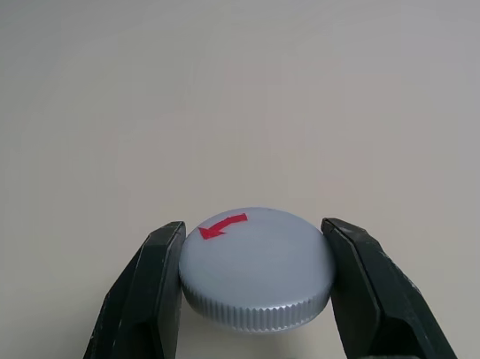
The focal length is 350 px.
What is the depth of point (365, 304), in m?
0.088
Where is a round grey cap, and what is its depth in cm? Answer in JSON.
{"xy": [256, 265], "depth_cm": 10.8}
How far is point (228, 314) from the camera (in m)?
0.098
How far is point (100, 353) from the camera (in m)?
0.071
